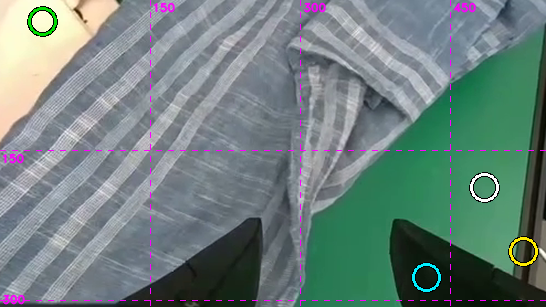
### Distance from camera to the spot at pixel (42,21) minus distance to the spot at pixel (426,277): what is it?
About 0.165 m.

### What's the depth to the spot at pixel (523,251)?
About 0.261 m.

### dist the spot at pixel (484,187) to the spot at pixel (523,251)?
About 0.056 m.

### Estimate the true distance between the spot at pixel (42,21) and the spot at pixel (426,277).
About 0.274 m.

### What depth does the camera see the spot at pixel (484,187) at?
About 0.269 m.

